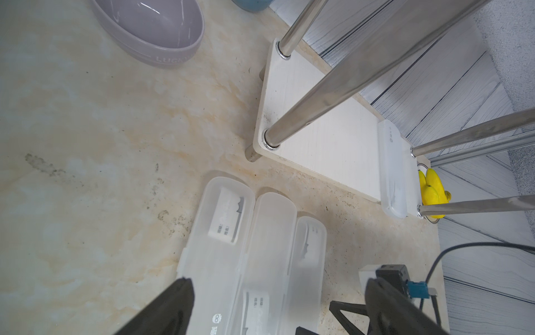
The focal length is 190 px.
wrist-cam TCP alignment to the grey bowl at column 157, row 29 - Left by 6.2 inches, then up by 5.5 inches
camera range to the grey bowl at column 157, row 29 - 9.9 inches
